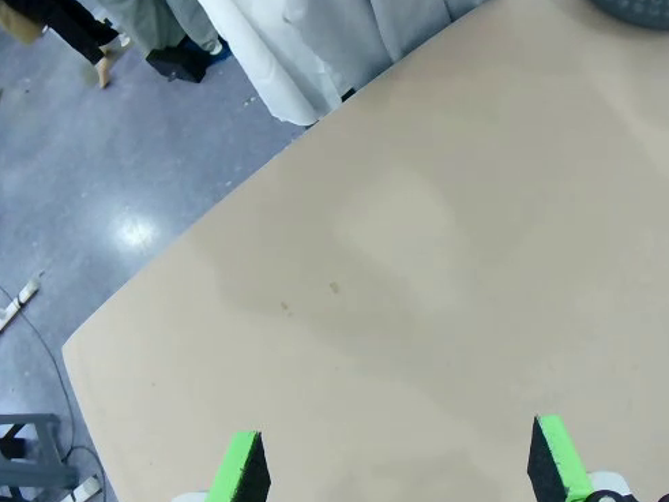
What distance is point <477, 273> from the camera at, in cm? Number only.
45.5
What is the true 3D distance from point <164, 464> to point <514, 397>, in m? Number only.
0.383
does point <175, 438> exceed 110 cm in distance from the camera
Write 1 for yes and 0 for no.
0
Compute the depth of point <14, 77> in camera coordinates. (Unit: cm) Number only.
269.6
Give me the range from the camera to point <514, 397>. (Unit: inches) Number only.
16.0
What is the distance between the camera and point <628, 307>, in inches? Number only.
15.6
